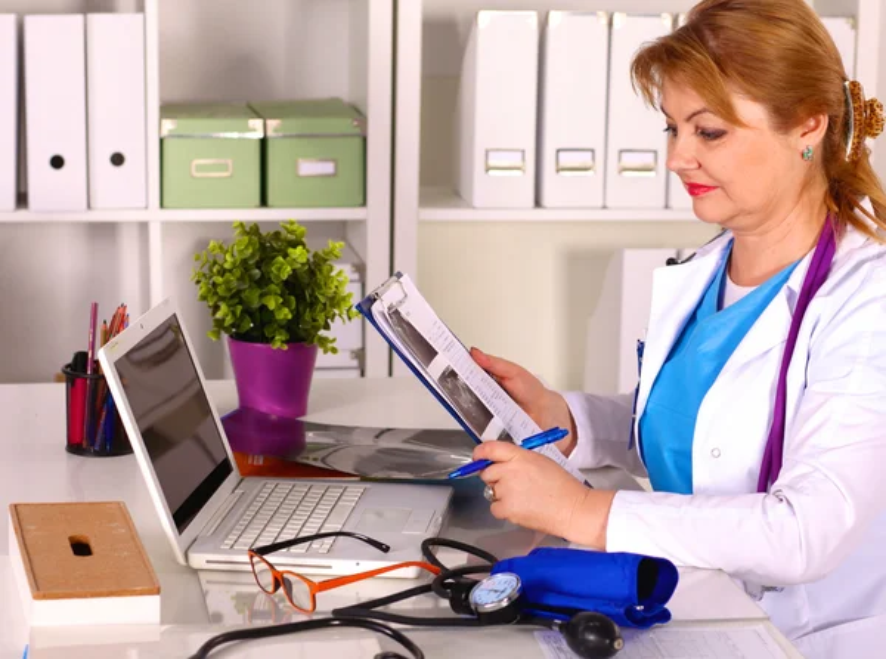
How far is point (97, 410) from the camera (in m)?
1.63
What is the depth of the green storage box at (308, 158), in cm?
262.9
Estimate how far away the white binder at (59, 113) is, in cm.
251.2
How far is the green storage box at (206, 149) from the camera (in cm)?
259.2
